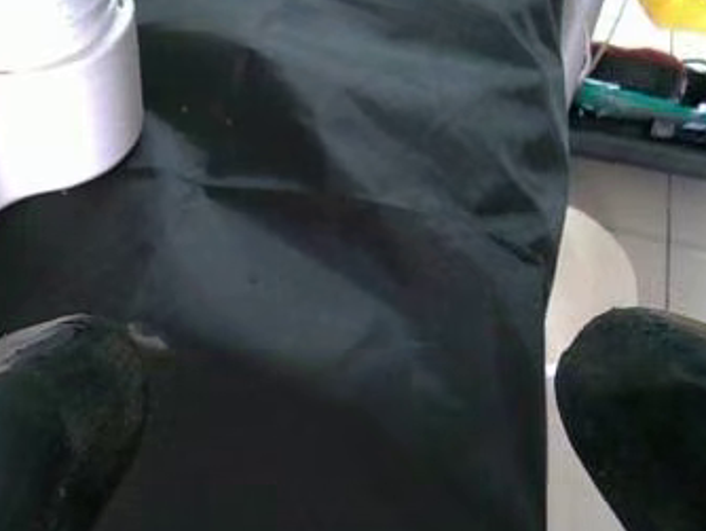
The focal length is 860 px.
Prompt: At what distance from the camera does the corner leg socket @ (13,22) appear? Answer in a sentence.
Response: The corner leg socket @ (13,22) lies at roughly 196 mm from the camera.

Prompt: Tell me the distance from the camera to the surface at (573,369). Answer in a sentence.
Response: From the lens, the surface at (573,369) is about 103 mm away.

Prompt: Out of the surface at (404,415) and the surface at (129,100), which is closer in? Answer in a sentence.
Response: In this photo, of the surface at (404,415) and the surface at (129,100), the one closer to the camera is the surface at (404,415).

Prompt: I need to know which is nearer the camera, the surface at (428,441) or the surface at (373,37). Answer in a sentence.
Response: Looking at the surface at (428,441) and the surface at (373,37), the camera sits closer to the surface at (428,441).

Prompt: At what distance from the camera does the surface at (415,121) appear? Answer in a sentence.
Response: Looking through the camera, the surface at (415,121) is about 268 mm away.

Prompt: does the camera sit more than 430 mm from the surface at (134,180)
(Y/N)
Response: N.

Prompt: How distant is the corner leg socket @ (13,22) from the surface at (134,180)? Answer in a sentence.
Response: The surface at (134,180) and the corner leg socket @ (13,22) are 56 mm apart.

